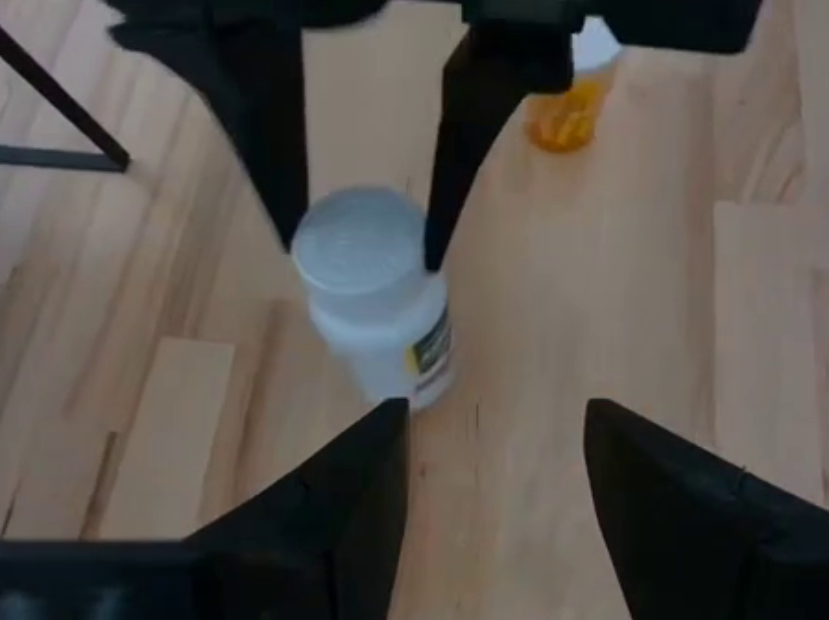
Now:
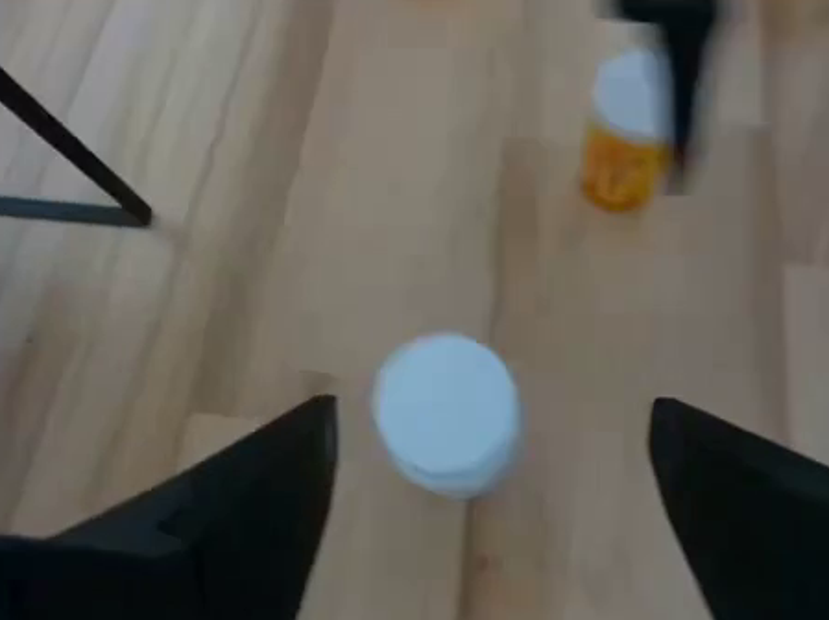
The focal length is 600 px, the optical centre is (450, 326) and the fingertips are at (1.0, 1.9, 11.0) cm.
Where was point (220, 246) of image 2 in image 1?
[192, 188]
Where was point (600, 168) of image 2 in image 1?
[544, 112]
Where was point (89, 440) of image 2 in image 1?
[67, 363]
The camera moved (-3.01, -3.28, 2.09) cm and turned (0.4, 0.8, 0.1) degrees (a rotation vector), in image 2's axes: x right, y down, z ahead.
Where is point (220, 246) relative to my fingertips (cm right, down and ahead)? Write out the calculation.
In image 1: (192, 188)
Lens distortion: small
With the camera's turn undone = (192, 188) rotated by (-0.4, -0.8, -0.1) degrees = (182, 192)
Parallax in y = 192 - 246 = -54 px
Pixels from centre = 192 - 326 = -134 px
Depth = (focal length * move down - pixels from centre * move ahead) / parallax = (600 * (-3.28) - (-134) * 2.09) / (-54) = (-1968 - (-280.06)) / (-54) = -1687.94 / (-54) = 31.3 cm
Right of the camera = (x - centre x) * depth / focal length = (220 - 450) * 31.3 / 600 = -12.0 cm
Down from the camera = (y - centre y) * depth / focal length = (246 - 326) * 31.3 / 600 = -4.2 cm
Offset = (right, down, depth) - fingertips = (-12.0, -4.2, 31.3) - (1.0, 1.9, 11.0) = (-13.0, -6.1, 20.3) cm
Between the fingers? no
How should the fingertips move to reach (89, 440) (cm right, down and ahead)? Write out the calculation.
In image 1: (67, 363)
Lens distortion: small
With the camera's turn undone = (67, 363) rotated by (-0.4, -0.8, -0.1) degrees = (55, 368)
Parallax in y = 368 - 440 = -72 px
Pixels from centre = 368 - 326 = 42 px
Depth = (focal length * move down - pixels from centre * move ahead) / parallax = (600 * (-3.28) - 42 * 2.09) / (-72) = (-1968 - 87.78) / (-72) = -2055.78 / (-72) = 28.6 cm
Right of the camera ≈ -17.4 cm
Down from the camera ≈ 5.5 cm
Offset = (right, down, depth) - fingertips = (-17.4, 5.5, 28.6) - (1.0, 1.9, 11.0) = (-18.4, 3.6, 17.6) cm
Between the fingers? no
